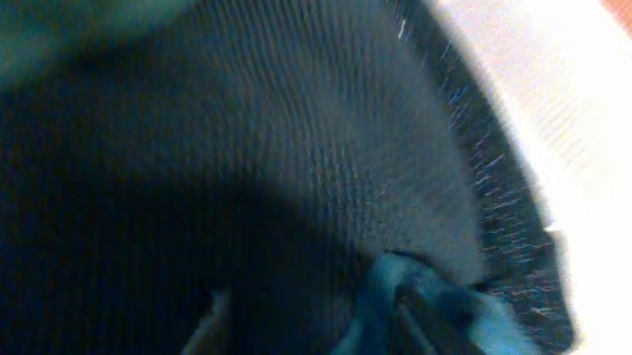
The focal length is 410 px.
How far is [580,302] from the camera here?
257 millimetres

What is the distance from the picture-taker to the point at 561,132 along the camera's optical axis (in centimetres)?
28.8

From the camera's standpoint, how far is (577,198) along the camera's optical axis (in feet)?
0.907

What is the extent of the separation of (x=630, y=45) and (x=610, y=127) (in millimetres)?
86

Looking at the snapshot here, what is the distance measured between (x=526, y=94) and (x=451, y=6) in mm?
82

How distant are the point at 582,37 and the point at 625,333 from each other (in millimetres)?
215

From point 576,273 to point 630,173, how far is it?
9.4cm

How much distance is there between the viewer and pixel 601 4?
335 millimetres

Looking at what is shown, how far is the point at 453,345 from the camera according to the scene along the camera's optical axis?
66 millimetres

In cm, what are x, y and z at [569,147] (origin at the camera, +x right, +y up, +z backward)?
(17.6, 2.1, -28.6)

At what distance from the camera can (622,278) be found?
0.270 metres

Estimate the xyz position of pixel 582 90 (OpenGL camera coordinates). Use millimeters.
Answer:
(198, 65, -303)

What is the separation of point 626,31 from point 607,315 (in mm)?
231

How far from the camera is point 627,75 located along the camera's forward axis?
321 mm

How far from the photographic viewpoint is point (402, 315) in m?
0.085

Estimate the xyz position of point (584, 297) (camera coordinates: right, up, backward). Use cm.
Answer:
(16.6, -7.4, -25.8)

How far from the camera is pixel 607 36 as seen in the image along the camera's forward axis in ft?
1.071
